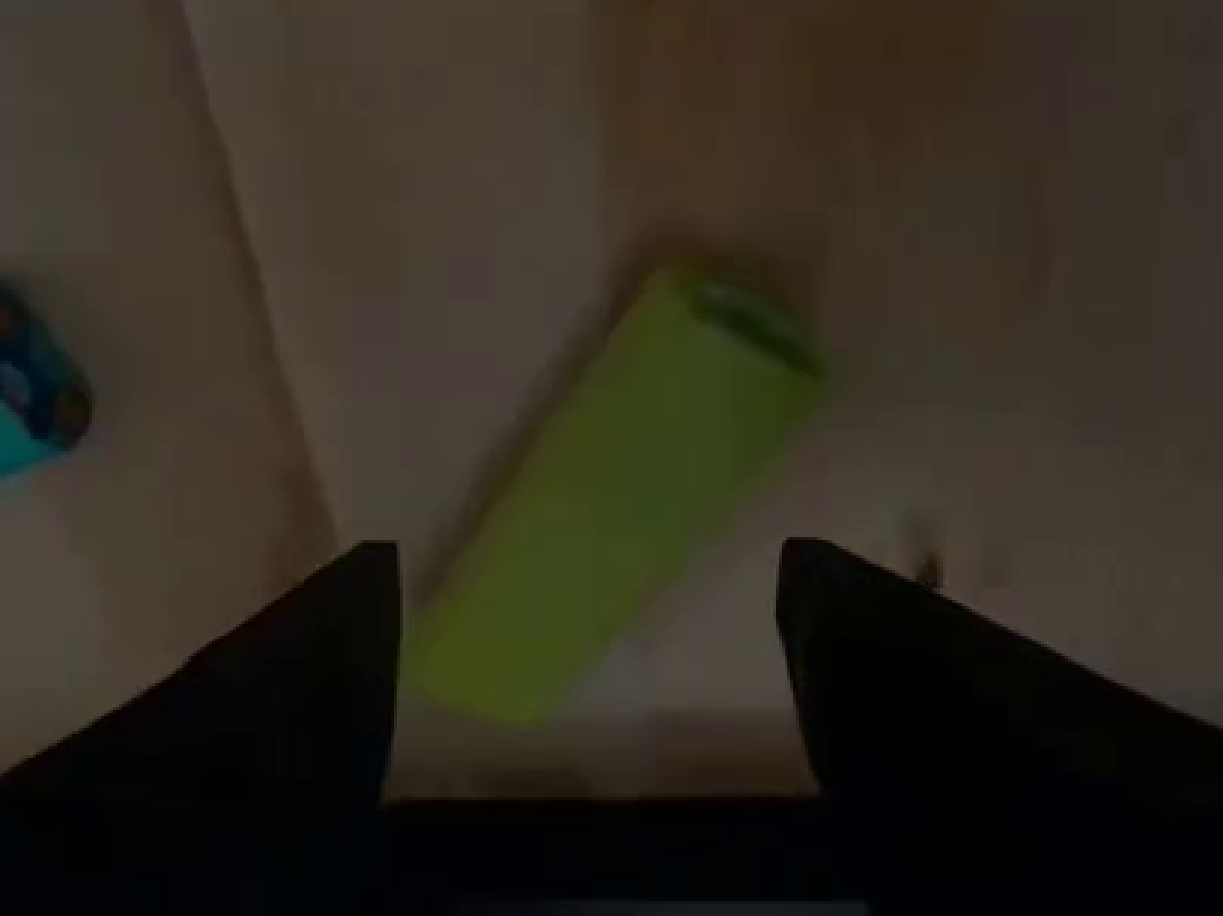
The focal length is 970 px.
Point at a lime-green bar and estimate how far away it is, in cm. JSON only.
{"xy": [690, 398], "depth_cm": 12.0}
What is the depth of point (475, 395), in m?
0.13
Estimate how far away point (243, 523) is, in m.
0.15
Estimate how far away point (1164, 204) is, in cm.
11.3
